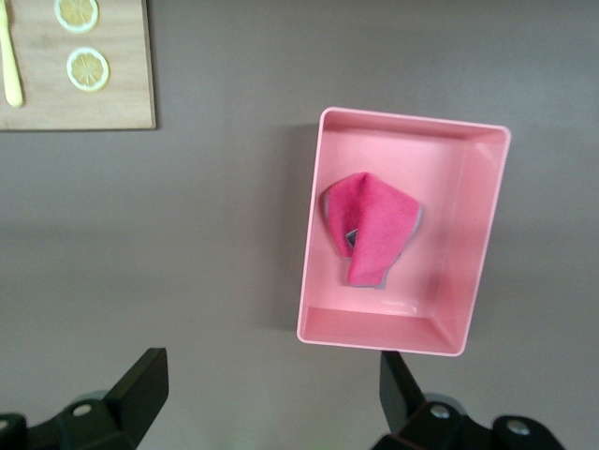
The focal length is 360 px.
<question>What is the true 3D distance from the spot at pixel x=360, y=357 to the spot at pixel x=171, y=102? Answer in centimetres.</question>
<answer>51.7</answer>
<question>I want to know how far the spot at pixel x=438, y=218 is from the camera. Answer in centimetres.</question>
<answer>57.6</answer>
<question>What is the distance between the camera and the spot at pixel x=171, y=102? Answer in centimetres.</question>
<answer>54.2</answer>
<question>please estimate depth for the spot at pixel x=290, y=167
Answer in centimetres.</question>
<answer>56.3</answer>
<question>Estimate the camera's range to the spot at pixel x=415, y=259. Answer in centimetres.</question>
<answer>59.1</answer>
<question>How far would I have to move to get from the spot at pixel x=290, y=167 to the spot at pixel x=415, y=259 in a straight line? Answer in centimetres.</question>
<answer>25.0</answer>
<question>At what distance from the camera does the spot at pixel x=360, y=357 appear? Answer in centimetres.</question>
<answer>62.7</answer>
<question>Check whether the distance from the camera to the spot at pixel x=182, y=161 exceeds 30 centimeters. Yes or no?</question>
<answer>yes</answer>
